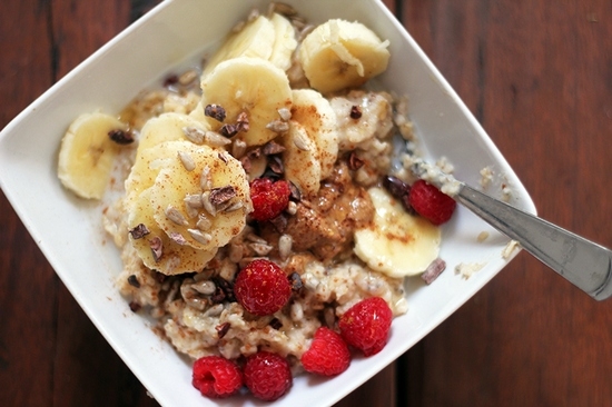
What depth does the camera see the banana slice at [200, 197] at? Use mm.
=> 287 mm
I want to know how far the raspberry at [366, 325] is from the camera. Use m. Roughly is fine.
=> 0.30 m
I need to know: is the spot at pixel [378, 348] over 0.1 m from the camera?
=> Yes
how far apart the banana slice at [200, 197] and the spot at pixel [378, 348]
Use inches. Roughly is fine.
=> 3 in
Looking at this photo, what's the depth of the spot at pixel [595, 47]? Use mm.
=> 344 mm
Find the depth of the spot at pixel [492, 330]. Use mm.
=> 334 mm
